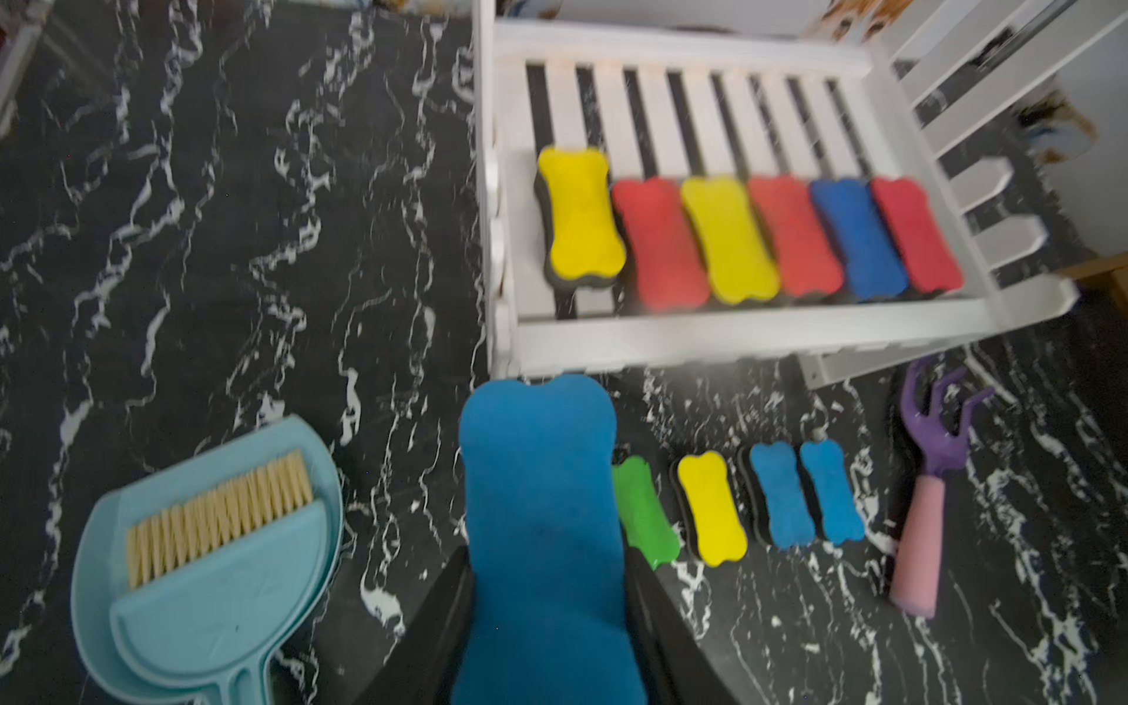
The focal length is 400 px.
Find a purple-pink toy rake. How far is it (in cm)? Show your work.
Pixel: (942, 446)
Opposite edges: (891, 600), (953, 370)
Size in the image = sqrt((953 - 891)^2 + (600 - 370)^2) = 238 px
Actual size: about 21.3 cm
Depth = focal length * actual size / size in the image = 400 * 21.3 / 238 = 35.8 cm
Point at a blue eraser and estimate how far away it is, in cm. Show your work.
Pixel: (843, 201)
Opposite edges: (836, 181), (885, 297)
Size in the image = sqrt((885 - 836)^2 + (297 - 181)^2) = 126 px
Actual size: about 6.7 cm
Depth = focal length * actual size / size in the image = 400 * 6.7 / 126 = 21.3 cm
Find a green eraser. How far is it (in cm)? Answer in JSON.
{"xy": [652, 537], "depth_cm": 27.8}
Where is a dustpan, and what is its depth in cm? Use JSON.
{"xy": [182, 640], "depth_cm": 22.8}
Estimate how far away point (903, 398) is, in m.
0.354
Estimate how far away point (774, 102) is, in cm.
27.1
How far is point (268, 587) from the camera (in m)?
0.242
